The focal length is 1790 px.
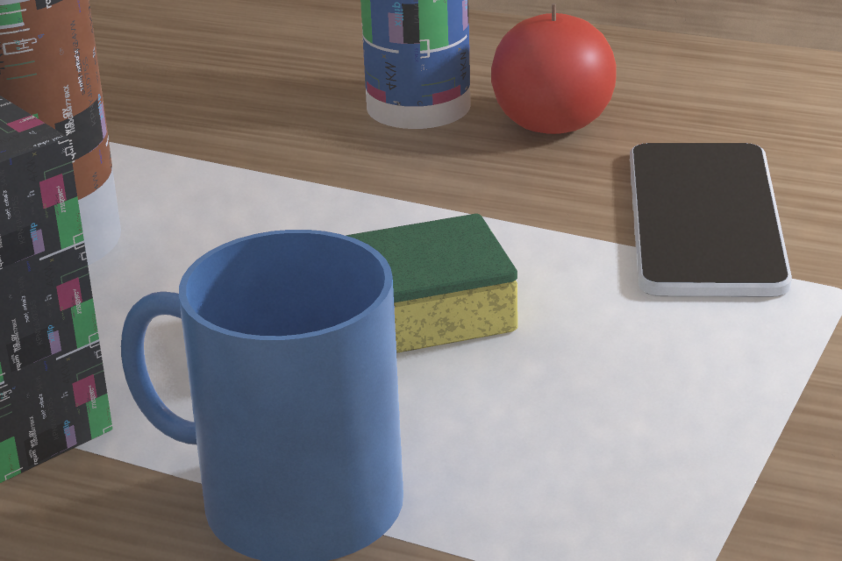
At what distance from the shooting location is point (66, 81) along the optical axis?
0.908m

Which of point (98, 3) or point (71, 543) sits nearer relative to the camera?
point (71, 543)

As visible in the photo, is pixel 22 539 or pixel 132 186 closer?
pixel 22 539

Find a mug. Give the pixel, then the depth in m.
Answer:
(285,398), 0.700 m

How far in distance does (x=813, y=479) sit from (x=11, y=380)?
1.155ft

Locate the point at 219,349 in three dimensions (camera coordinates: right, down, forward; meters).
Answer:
(-0.078, 0.027, 0.697)

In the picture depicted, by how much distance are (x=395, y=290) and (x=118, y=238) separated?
0.200 m

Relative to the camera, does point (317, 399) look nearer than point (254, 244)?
Yes

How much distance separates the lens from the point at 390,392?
73.4cm

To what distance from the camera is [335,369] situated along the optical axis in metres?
0.700

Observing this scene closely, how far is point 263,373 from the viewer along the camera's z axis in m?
0.695

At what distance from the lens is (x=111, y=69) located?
1.180 m

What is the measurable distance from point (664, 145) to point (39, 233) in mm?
417

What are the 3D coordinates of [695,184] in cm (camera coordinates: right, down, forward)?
(15.3, -5.4, 99.8)

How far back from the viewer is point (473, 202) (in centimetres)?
100.7

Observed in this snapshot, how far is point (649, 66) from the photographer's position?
1.156 meters

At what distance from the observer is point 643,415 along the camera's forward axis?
0.825 m

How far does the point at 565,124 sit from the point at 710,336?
21.6 centimetres
